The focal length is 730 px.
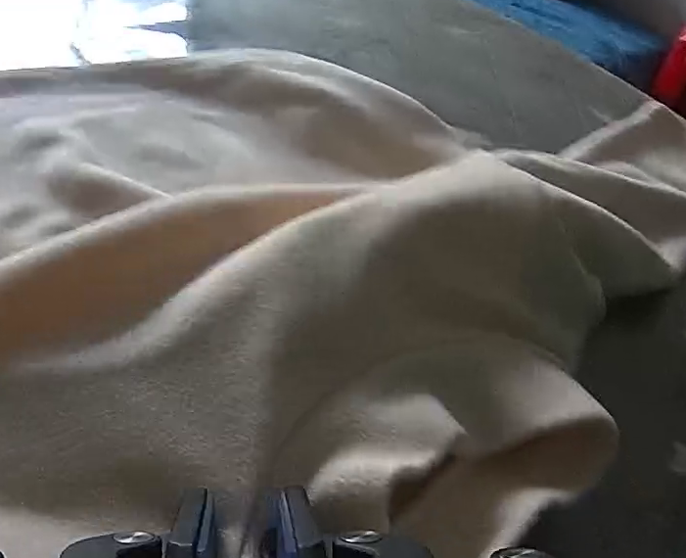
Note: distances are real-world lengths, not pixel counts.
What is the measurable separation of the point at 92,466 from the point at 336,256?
0.084 meters

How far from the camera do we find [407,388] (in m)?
0.187

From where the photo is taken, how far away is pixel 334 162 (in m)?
0.299

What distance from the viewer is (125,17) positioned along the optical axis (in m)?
0.418

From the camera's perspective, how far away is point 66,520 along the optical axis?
0.141m

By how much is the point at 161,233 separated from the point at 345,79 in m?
0.155

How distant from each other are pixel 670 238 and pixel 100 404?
0.266 metres

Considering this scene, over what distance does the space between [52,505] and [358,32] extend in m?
0.387

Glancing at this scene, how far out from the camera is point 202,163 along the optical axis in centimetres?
28.1

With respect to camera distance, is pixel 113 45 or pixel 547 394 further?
pixel 113 45

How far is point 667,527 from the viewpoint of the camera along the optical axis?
194 millimetres

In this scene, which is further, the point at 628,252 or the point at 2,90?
the point at 2,90

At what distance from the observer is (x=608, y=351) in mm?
251

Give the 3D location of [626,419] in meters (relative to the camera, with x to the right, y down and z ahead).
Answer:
(0.095, 0.045, 0.226)

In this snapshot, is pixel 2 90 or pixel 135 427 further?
pixel 2 90

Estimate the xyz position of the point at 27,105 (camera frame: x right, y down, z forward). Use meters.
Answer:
(-0.139, -0.080, 0.299)

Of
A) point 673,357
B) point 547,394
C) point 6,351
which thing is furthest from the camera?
point 673,357

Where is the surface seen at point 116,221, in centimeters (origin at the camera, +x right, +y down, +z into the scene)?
(-6.5, -1.7, 20.5)

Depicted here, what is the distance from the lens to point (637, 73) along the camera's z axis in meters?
1.657

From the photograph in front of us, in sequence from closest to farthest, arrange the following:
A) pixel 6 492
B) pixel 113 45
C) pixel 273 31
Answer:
pixel 6 492 < pixel 113 45 < pixel 273 31

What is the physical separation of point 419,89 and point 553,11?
1.572m

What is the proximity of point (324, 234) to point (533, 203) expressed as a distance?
0.239 feet

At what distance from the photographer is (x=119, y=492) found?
0.150 metres
